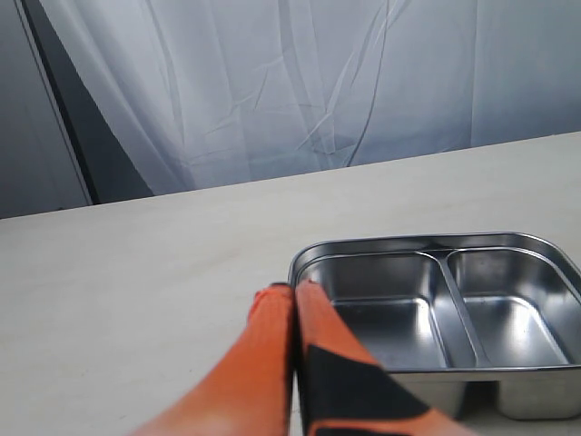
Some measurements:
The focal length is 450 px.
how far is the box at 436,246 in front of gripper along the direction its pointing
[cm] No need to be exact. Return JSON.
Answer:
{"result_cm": 26}
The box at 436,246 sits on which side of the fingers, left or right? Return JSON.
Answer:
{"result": "right"}
